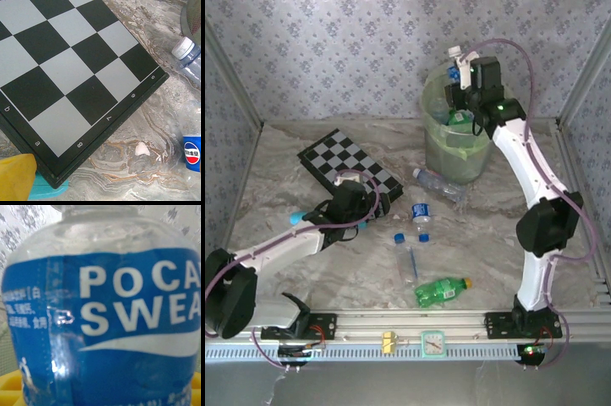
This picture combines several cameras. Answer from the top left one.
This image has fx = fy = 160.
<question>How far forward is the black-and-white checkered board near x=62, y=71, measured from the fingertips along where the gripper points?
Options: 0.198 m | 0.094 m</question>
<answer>0.094 m</answer>
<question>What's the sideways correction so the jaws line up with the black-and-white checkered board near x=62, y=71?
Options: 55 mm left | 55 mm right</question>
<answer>55 mm left</answer>
